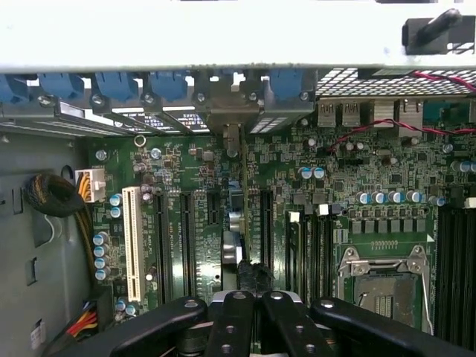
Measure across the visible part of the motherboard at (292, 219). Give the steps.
Physical size ≈ 27.4 cm
Edge pixels: (93, 213), (438, 225)
Size in the image = √((438 - 93)² + (225 - 213)²) = 345 px
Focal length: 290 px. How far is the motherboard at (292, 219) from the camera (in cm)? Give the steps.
Distance = focal length × physical size / size in the image = 290 × 27.4 / 345 = 23.0 cm
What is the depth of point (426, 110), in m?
0.22
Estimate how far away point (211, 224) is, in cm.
22.7
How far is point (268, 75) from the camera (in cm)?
11.6
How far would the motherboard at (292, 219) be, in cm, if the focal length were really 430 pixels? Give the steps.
Distance = focal length × physical size / size in the image = 430 × 27.4 / 345 = 34.2 cm
